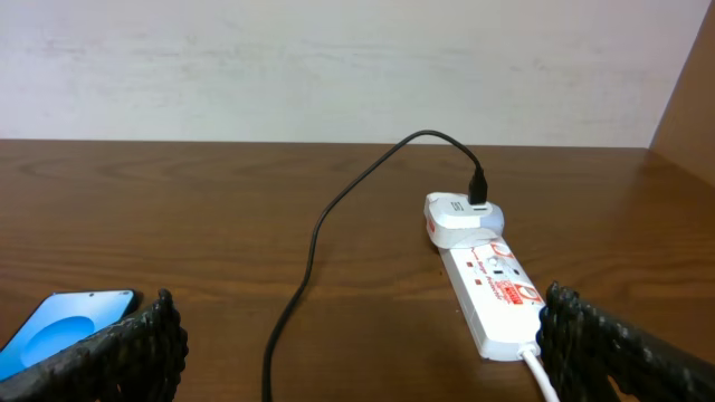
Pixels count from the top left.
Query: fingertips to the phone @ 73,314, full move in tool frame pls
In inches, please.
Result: Using the gripper's own axes, the move from the fingertips to the phone @ 73,314 is 9.0in to the left, 5.3in down and 6.0in forward.
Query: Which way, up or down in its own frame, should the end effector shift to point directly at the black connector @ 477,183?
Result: In the gripper's own frame, pointing straight at the black connector @ 477,183 requires the gripper to move down.
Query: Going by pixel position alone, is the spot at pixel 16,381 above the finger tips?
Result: No.
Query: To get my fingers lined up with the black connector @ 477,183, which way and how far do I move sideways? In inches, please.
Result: For the black connector @ 477,183: 4.6in to the right.
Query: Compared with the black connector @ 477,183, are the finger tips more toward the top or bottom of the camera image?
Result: The finger tips are nearer the bottom of the camera image than the black connector @ 477,183.
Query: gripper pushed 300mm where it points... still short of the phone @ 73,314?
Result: No
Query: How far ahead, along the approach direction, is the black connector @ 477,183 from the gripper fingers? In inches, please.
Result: The black connector @ 477,183 is 9.8in ahead.
